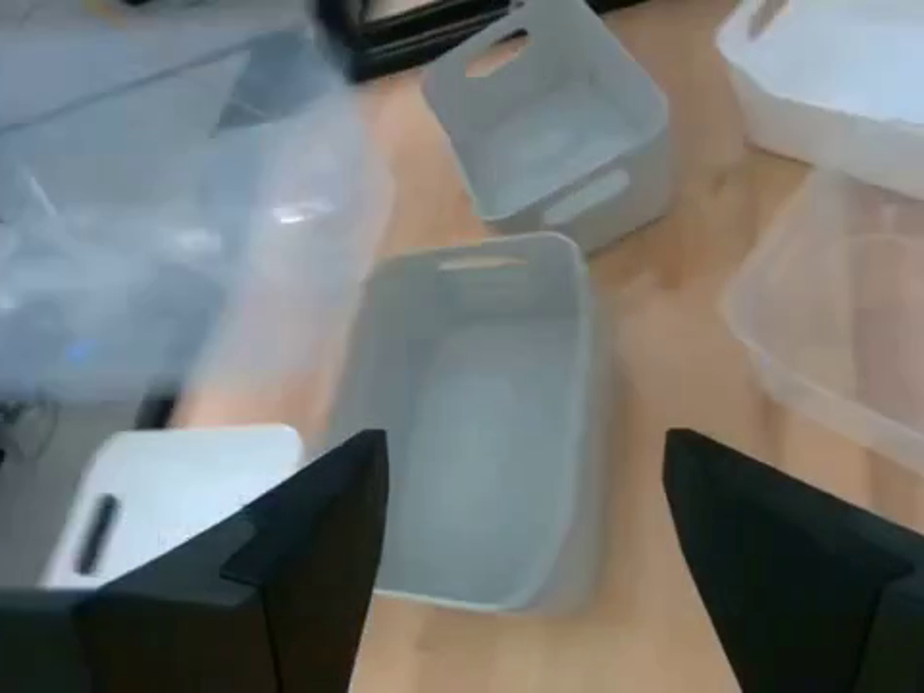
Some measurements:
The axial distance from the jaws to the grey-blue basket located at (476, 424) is 27.5cm.
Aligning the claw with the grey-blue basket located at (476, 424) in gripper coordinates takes 0.7cm to the left and 12.9cm down.
